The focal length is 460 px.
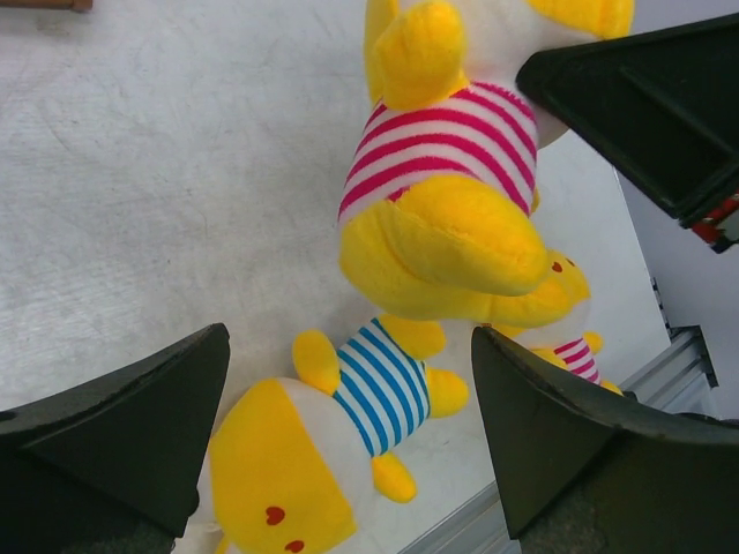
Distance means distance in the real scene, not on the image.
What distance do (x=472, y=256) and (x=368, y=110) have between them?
0.33 meters

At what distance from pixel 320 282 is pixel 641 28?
0.60m

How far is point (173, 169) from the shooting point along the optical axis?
32.1 centimetres

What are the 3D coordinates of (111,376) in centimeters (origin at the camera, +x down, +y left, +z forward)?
(2.1, 5.6, 9.8)

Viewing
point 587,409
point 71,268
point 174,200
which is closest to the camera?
point 587,409

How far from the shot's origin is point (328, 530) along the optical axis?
256 millimetres

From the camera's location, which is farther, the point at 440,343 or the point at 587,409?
the point at 440,343

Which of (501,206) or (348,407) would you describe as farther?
(348,407)

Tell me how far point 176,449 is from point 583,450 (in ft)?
0.29

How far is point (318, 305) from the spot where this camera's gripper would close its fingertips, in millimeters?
214

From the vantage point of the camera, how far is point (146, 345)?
29.3 centimetres

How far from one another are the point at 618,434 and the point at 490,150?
0.369ft

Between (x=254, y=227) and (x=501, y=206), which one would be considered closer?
(x=501, y=206)

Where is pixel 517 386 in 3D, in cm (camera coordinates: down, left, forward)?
(2.4, -3.4, 10.3)

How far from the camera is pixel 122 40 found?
31.8 cm

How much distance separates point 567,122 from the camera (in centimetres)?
16.9

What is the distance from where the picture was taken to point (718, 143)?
0.14m

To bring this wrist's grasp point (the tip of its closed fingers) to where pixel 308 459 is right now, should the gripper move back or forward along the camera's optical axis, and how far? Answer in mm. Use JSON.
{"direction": "forward", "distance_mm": 98}

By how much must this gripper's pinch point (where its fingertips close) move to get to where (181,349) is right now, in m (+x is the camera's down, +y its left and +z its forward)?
(0.000, 0.043, -0.032)

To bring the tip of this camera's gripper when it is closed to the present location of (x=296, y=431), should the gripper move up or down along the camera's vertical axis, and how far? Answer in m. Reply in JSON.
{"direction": "down", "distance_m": 0.065}

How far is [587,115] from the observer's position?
0.541ft

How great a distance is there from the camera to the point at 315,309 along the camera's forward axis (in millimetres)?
359

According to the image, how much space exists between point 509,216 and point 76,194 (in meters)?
0.28

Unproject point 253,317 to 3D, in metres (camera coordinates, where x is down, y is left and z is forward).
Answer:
(0.026, 0.083, 0.332)

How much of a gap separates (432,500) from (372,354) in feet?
0.55

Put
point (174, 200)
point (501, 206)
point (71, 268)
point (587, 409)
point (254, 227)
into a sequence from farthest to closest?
point (254, 227) → point (174, 200) → point (71, 268) → point (501, 206) → point (587, 409)

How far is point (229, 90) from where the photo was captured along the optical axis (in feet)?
1.16
